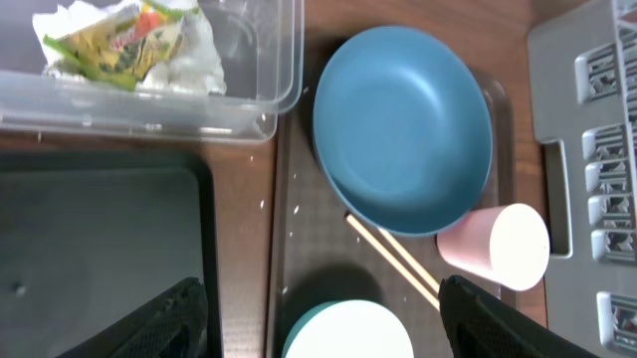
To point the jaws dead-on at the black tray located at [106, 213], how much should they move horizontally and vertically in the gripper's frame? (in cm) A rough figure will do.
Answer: Left: 17 cm and down: 6 cm.
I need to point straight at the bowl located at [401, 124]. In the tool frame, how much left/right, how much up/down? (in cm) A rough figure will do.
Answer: Right: 9 cm and down: 3 cm.
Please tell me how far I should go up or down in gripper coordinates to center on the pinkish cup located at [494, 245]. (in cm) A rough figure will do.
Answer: Down: 10 cm.
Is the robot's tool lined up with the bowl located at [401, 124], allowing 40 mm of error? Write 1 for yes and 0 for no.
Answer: 0
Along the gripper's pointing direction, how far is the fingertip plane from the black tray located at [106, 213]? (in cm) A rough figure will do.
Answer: 14 cm.
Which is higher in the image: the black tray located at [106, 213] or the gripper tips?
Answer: The black tray located at [106, 213].
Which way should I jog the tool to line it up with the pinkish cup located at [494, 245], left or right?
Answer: Right.
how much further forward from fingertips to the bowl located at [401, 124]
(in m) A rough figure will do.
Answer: 0.28 m.
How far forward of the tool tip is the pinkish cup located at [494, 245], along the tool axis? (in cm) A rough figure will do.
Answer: 16 cm.
